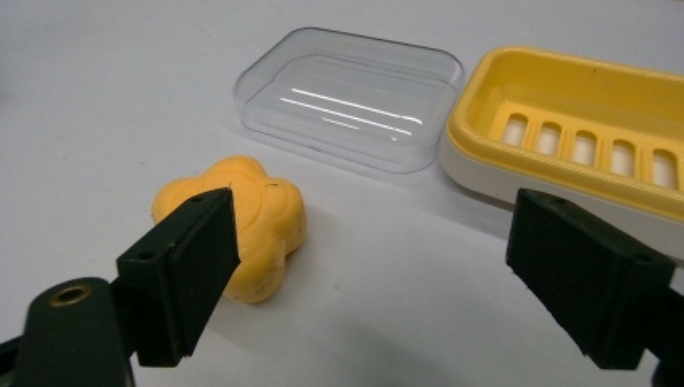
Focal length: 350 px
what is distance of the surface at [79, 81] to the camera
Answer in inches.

About 10.5 in.

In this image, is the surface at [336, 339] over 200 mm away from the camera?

No.

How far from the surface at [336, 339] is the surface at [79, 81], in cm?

About 27.8 cm.

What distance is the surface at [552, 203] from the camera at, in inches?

About 3.3 in.

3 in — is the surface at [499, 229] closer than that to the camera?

No.

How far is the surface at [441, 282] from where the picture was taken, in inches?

About 5.8 in.

